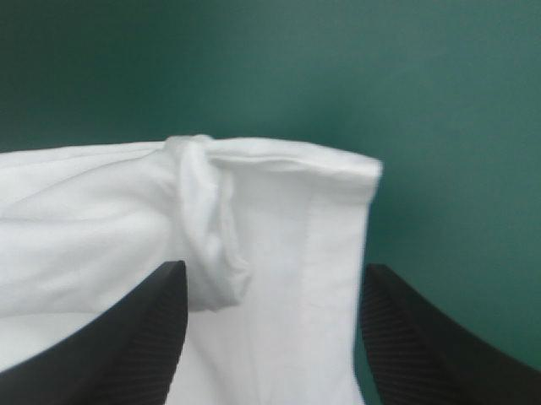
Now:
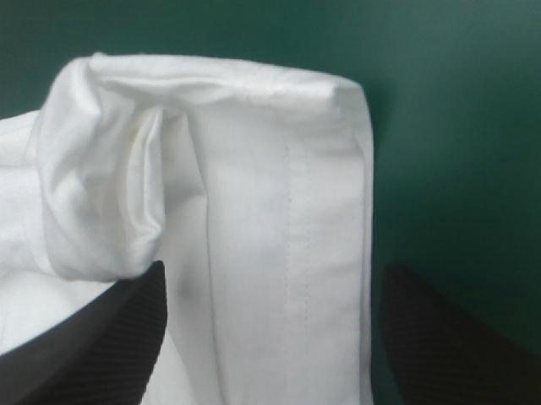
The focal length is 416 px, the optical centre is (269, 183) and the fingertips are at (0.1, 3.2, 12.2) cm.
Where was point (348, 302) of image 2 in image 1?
[344, 306]
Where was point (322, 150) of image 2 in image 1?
[342, 202]
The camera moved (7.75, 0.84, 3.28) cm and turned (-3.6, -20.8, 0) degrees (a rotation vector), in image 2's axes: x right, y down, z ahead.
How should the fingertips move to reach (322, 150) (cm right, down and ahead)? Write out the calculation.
Same point in image 1: (342, 202)
Lens distortion: small
With the camera's turn undone = (342, 202) rotated by (3.6, 20.8, 0) degrees = (516, 176)
Parallax in x = 516 - 322 = 194 px
Pixels from centre = 516 - 269 = 247 px
Depth = (focal length * move right - pixels from centre * move ahead) / parallax = (416 * 7.75 - 247 * 3.28) / 194 = (3224 - 810.16) / 194 = 2413.84 / 194 = 12.4 cm
Right of the camera = (x - centre x) * depth / focal length = (322 - 269) * 12.4 / 416 = 1.6 cm
Down from the camera = (y - centre y) * depth / focal length = (150 - 183) * 12.4 / 416 = -1.0 cm
From the fingertips = (right, down, depth) - fingertips = (1.6, -1.0, 12.4) - (0.1, 3.2, 12.2) = (1.5, -4.2, 0.2) cm
Between the fingers? no
